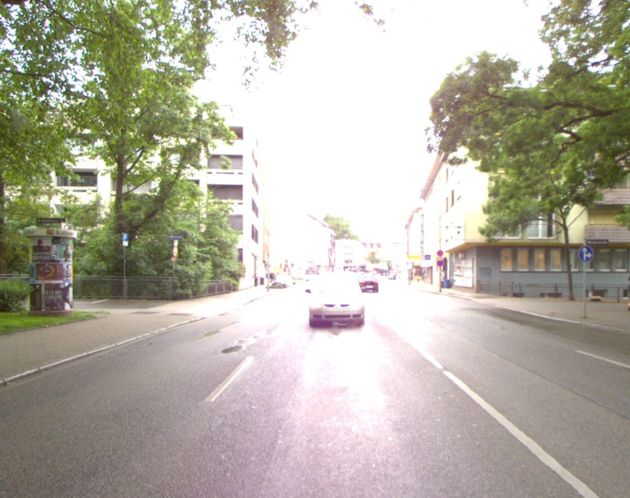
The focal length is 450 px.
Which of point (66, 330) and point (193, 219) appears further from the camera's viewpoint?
point (193, 219)

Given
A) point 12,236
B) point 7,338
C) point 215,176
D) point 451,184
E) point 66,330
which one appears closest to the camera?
point 7,338

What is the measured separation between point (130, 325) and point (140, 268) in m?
12.6

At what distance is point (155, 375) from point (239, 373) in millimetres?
1429

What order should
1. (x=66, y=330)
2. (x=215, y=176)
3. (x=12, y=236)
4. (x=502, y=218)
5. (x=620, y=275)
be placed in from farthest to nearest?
1. (x=215, y=176)
2. (x=620, y=275)
3. (x=12, y=236)
4. (x=502, y=218)
5. (x=66, y=330)

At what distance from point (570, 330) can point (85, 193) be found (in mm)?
39296

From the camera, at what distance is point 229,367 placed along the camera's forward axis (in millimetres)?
8116

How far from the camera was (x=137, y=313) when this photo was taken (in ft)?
60.5

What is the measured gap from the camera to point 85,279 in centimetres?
2401

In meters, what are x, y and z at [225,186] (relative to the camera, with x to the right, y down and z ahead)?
(-9.17, -6.37, 47.36)

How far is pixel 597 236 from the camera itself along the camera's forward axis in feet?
107

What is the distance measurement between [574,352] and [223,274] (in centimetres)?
3316

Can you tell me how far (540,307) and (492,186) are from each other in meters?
14.3

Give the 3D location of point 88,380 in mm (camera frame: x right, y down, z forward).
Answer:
(-3718, 2175, 7395)

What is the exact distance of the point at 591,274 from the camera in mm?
34091

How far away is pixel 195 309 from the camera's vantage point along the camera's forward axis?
69.6ft

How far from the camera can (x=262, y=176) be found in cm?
6402

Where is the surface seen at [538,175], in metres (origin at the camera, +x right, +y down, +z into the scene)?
(10.73, -3.51, 21.48)

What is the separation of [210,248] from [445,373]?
1002 inches

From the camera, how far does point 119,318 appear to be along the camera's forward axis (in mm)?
15990

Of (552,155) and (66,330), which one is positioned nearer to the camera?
(66,330)

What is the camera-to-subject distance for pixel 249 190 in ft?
156

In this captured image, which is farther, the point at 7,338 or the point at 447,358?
the point at 7,338
